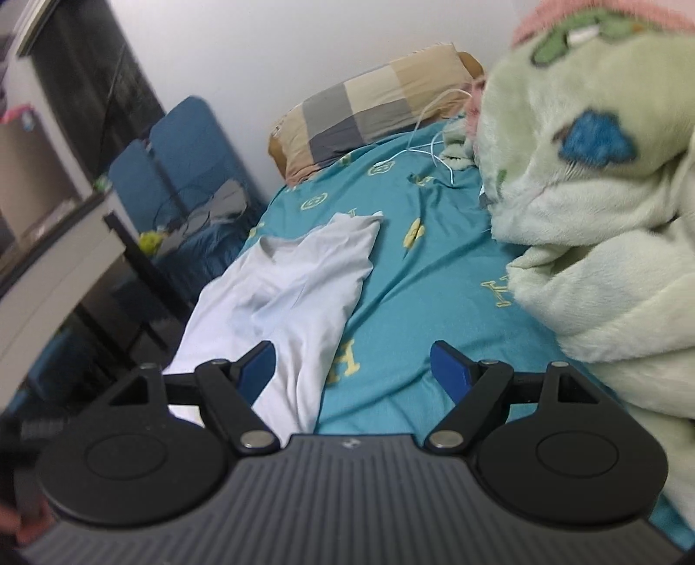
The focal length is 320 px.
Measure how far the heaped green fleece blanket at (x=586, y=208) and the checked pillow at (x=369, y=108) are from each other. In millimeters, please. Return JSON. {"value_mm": 885}
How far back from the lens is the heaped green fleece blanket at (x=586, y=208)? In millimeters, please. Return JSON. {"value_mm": 168}
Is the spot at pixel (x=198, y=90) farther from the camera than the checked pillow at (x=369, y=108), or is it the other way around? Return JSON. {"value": "spot at pixel (x=198, y=90)"}
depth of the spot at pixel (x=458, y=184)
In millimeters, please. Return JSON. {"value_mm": 580}
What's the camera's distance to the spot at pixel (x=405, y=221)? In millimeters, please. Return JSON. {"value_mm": 516}
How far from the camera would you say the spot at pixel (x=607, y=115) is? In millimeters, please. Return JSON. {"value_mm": 140}
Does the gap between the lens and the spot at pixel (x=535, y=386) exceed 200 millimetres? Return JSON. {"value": false}
